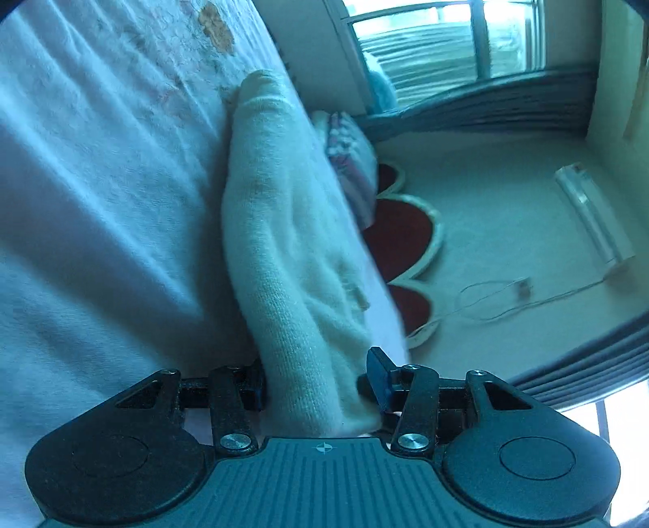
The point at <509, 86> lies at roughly 1508 millimetres from the camera.
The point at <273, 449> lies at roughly 62 millimetres from the camera.
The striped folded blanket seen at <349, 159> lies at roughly 1471 millimetres from the camera.
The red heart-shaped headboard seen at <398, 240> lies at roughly 1844 millimetres from the camera.
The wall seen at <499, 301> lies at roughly 1517 millimetres from the camera.
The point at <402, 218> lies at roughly 1901 millimetres from the camera.
